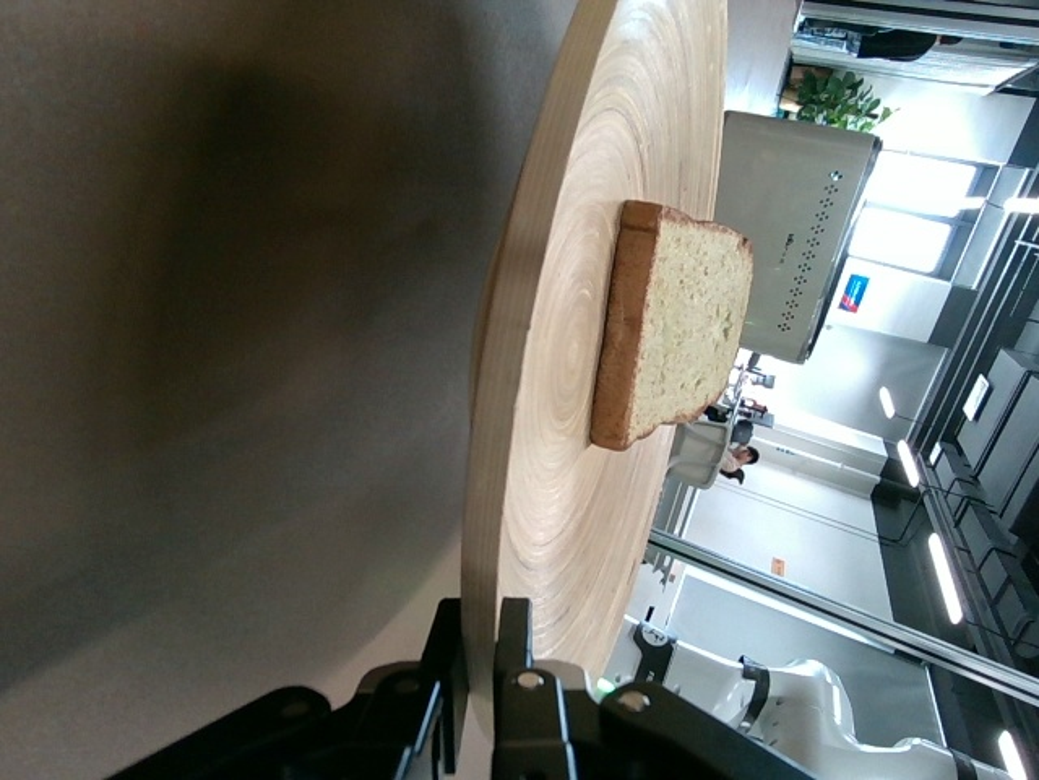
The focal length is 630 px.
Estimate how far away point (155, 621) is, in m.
0.176
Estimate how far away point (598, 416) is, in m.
0.231
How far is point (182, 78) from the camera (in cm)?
13.3
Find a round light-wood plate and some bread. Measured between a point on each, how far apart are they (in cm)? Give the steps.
Round light-wood plate: pixel (560, 507), depth ~ 22.8 cm
Bread: pixel (684, 268), depth ~ 23.2 cm
Offset in the image plane ~ 9.9 cm
Depth offset = 23.2 - 22.8 = 0.4 cm
Straight-line distance = sqrt(offset in the image plane**2 + depth offset**2) = sqrt(9.9**2 + 0.4**2) = 9.9 cm
